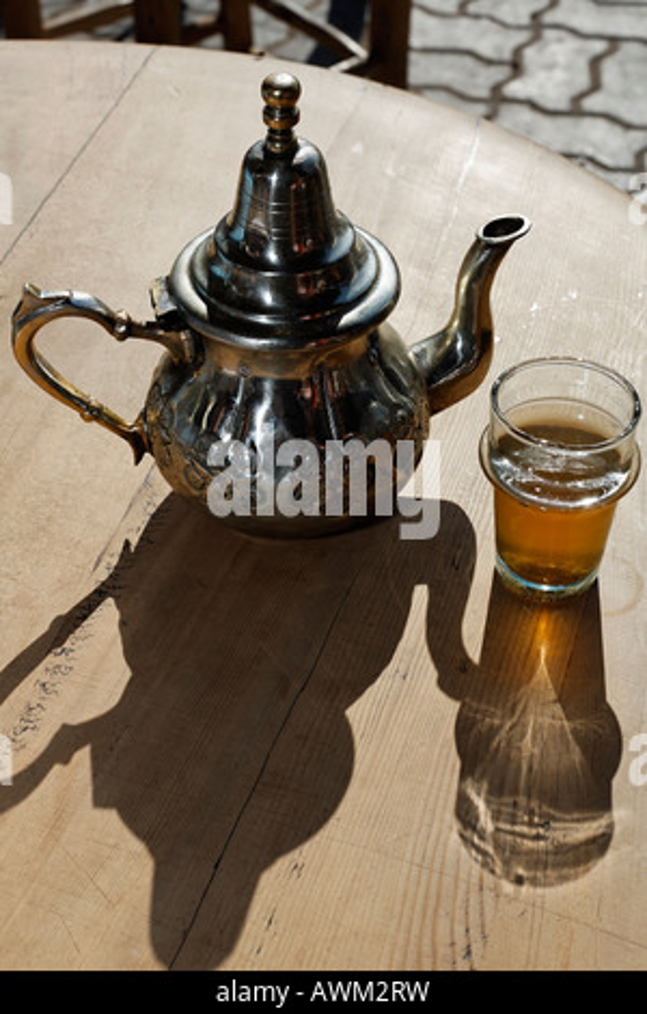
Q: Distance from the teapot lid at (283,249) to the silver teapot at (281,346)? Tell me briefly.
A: ~0.039 metres
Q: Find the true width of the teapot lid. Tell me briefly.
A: Just about 0.107 metres.
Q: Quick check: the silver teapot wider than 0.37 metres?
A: nope
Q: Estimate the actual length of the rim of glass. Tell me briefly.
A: close to 0.065 metres
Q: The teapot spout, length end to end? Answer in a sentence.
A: It comes to about 0.089 metres.
